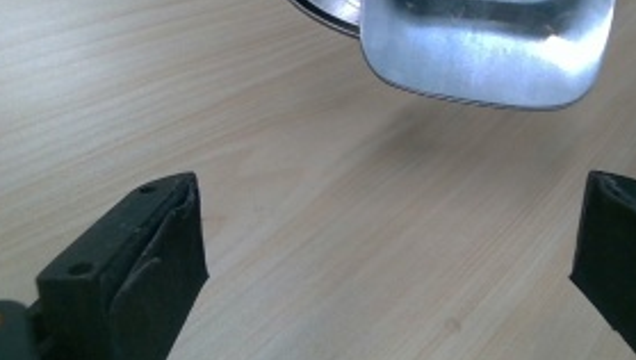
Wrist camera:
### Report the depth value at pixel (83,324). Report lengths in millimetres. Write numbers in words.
sixty-five millimetres

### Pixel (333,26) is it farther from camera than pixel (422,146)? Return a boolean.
true

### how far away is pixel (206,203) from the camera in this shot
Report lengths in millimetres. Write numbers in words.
one hundred ninety-five millimetres

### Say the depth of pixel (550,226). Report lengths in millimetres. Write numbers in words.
two hundred eighteen millimetres

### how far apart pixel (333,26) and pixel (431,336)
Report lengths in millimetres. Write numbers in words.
one hundred eighty-seven millimetres

